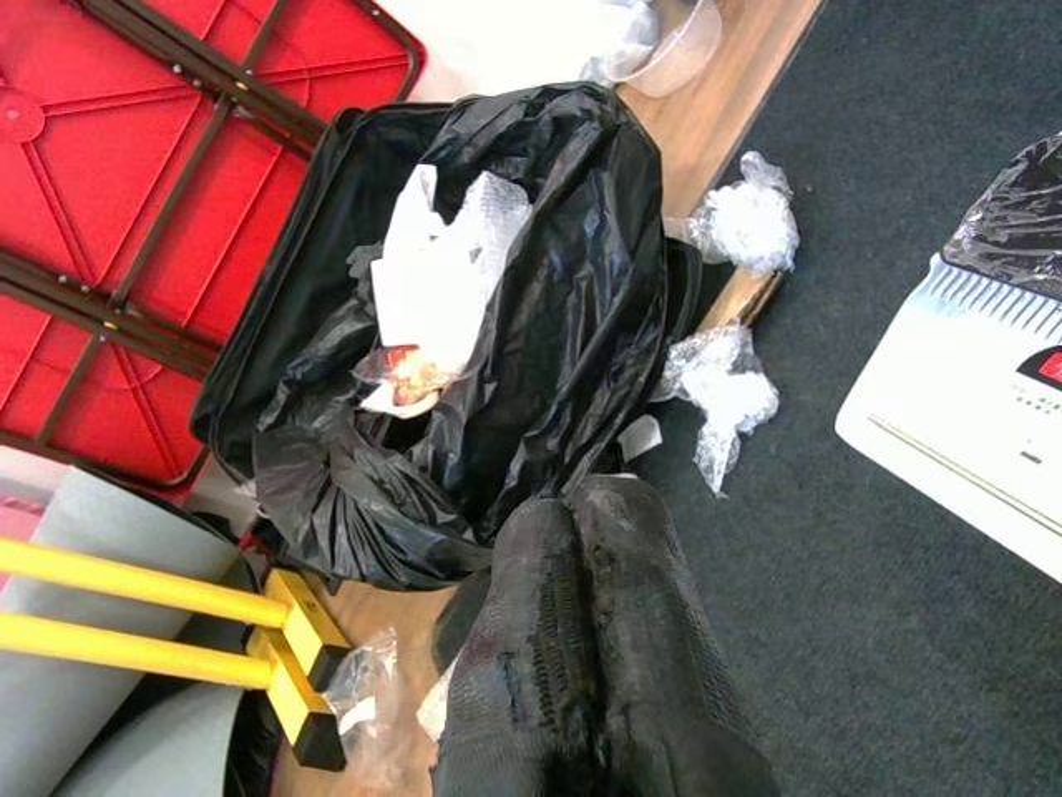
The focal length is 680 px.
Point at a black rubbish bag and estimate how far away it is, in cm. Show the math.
Position in the image: (377, 498)
Endpoints: (338, 574), (572, 84)
Apparent size = sqrt((572 - 338)**2 + (574 - 84)**2) = 543 px
True size ~ 49.6 cm
Depth = focal length * true size / apparent size = 680 * 49.6 / 543 = 62.1 cm
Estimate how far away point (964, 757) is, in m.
0.388
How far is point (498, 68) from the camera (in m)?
1.048
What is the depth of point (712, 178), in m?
0.771
